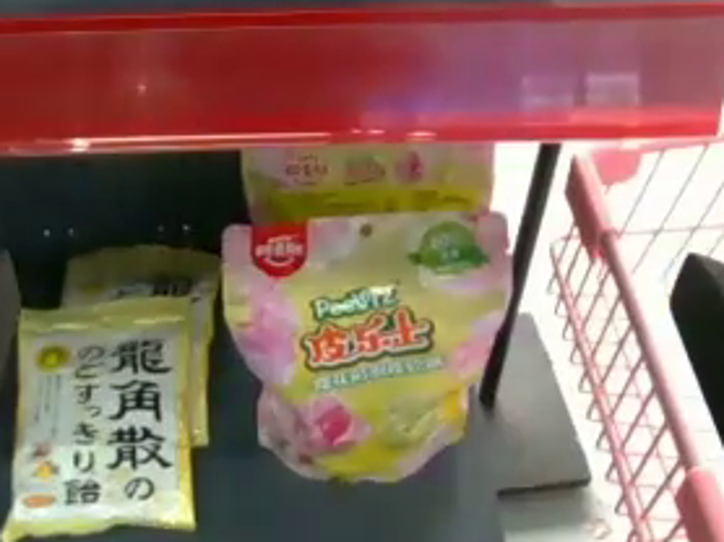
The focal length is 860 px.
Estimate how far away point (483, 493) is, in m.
0.627
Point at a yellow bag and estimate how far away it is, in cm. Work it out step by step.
Location: (102, 444)
Edges: (92, 307), (97, 531)
Apparent size = sqrt((97 - 92)^2 + (531 - 307)^2) = 224 px
Actual size: about 17.1 cm
Distance = focal length * actual size / apparent size = 860 * 17.1 / 224 = 65.7 cm
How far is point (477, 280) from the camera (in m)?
0.516
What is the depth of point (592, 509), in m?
1.119
